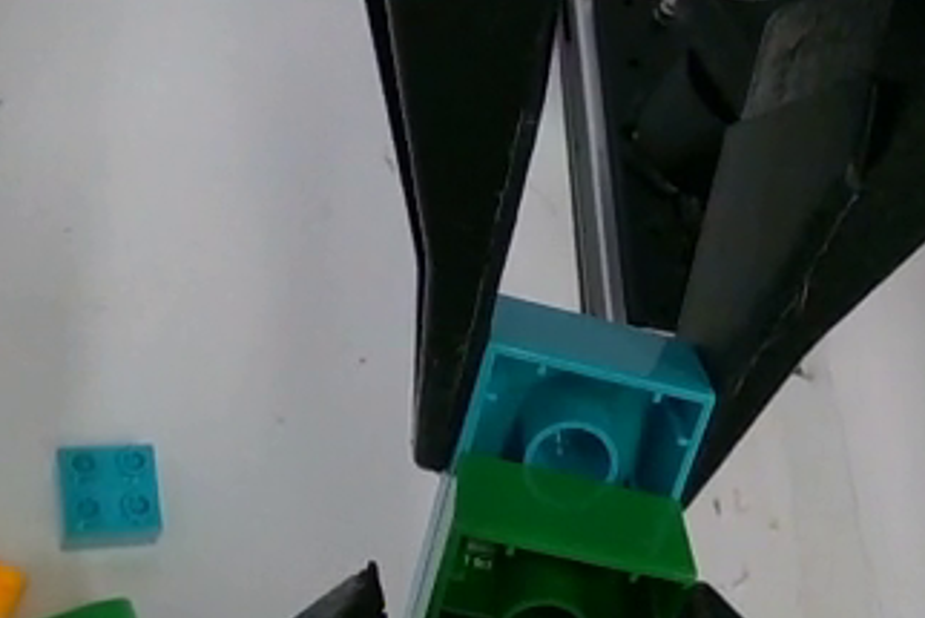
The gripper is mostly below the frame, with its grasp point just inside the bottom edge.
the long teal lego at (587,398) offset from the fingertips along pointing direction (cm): 2.4
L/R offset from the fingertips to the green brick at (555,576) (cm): 0.4 to the right
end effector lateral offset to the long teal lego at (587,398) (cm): 0.8 to the right
